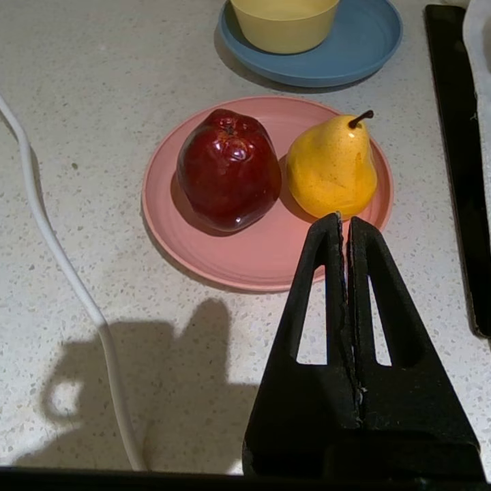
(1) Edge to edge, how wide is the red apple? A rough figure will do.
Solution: ~74 millimeters
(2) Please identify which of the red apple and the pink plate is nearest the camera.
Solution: the red apple
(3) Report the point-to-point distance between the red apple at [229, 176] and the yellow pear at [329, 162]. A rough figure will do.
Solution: ~70 millimeters
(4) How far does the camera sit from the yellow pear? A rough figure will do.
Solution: ~307 millimeters
